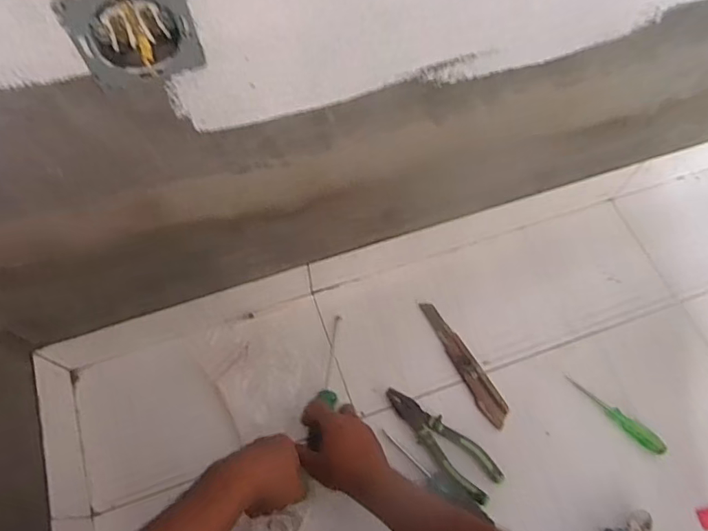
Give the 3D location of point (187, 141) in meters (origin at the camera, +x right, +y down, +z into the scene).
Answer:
(-0.131, -0.097, 0.401)

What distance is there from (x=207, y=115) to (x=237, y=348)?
0.416 metres

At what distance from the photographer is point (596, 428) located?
2.343 feet

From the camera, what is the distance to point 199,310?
0.750 meters

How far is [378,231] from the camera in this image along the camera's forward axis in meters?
0.667

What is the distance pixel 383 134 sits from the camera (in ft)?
1.593

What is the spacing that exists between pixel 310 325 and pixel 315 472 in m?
0.205

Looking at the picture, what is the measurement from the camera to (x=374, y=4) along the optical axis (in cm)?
35.1

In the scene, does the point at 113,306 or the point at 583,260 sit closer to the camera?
the point at 113,306

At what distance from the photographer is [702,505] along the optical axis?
67.8 cm

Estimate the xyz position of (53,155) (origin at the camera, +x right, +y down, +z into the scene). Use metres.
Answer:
(-0.220, -0.080, 0.367)

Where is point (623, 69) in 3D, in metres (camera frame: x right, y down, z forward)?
(0.265, -0.194, 0.527)

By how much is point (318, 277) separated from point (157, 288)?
0.839ft

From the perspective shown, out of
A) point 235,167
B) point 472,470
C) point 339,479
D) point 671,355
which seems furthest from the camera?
point 671,355

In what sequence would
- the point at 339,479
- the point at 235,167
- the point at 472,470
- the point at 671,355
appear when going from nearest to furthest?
1. the point at 235,167
2. the point at 339,479
3. the point at 472,470
4. the point at 671,355

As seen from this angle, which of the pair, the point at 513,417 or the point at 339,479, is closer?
the point at 339,479

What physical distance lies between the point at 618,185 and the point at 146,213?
69.1 centimetres

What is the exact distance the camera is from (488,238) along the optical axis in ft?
2.654

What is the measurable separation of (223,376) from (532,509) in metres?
0.433

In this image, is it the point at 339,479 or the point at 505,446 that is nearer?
the point at 339,479

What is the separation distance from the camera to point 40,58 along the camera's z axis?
0.294 m

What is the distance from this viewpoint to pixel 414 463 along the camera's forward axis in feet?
2.202

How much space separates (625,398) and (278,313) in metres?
0.492
